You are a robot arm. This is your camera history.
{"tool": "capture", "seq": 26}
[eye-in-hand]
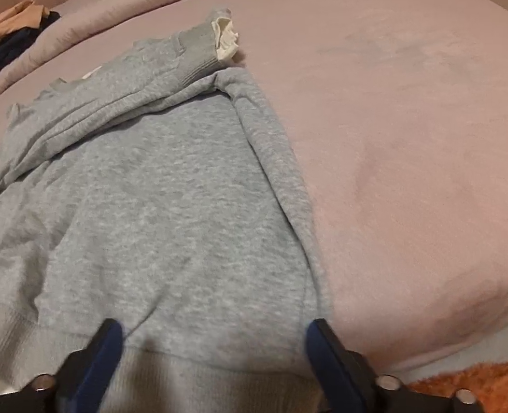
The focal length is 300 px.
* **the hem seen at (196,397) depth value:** 10 centimeters
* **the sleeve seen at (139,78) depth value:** 28 centimeters
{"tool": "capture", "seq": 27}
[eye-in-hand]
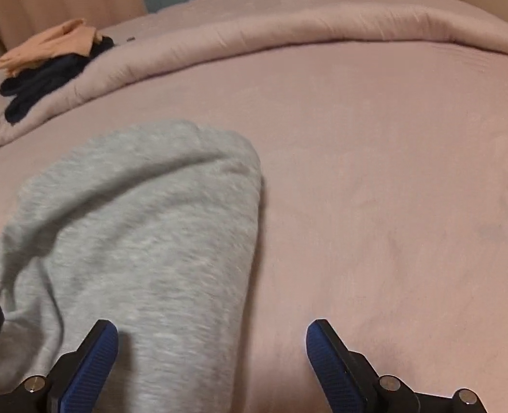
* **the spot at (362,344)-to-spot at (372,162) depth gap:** 11 centimeters
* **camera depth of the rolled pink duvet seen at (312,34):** 51 centimeters
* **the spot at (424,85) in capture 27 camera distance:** 35 centimeters
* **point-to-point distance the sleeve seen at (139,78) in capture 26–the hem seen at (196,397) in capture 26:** 29 centimeters
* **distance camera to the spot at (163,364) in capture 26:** 12 centimeters
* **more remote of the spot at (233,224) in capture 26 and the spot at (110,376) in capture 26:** The spot at (233,224) in capture 26
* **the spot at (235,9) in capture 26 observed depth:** 42 centimeters
